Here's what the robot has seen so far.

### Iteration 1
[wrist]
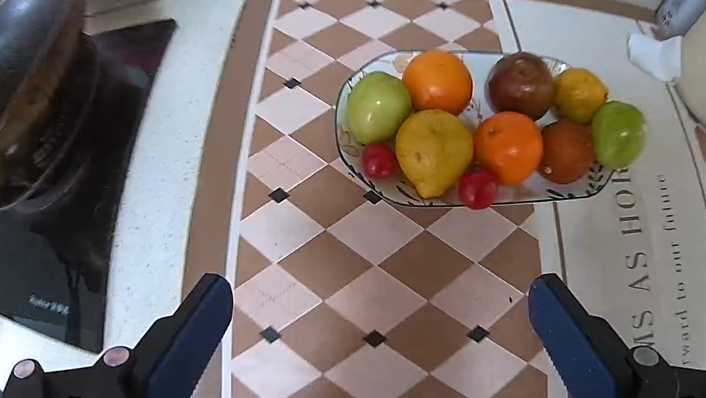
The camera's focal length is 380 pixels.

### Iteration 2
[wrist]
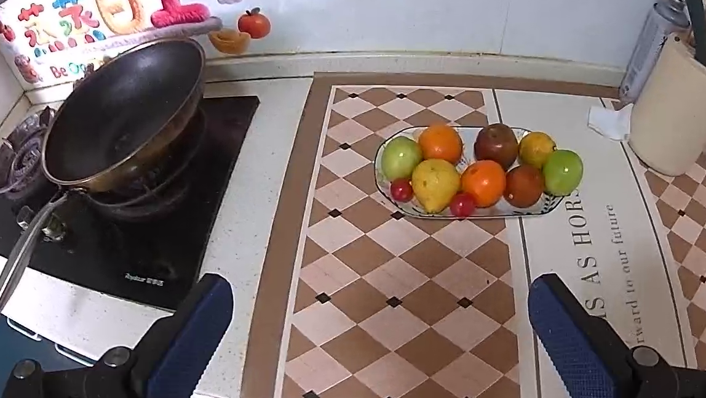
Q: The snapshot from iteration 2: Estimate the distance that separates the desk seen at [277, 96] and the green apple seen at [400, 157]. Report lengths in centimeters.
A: 30.1 centimeters.
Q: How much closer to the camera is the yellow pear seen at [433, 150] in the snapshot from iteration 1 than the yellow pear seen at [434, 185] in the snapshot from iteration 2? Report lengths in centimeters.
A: 18.1 centimeters.
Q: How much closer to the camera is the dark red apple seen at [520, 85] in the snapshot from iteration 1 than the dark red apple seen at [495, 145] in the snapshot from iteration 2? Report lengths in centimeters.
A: 18.5 centimeters.
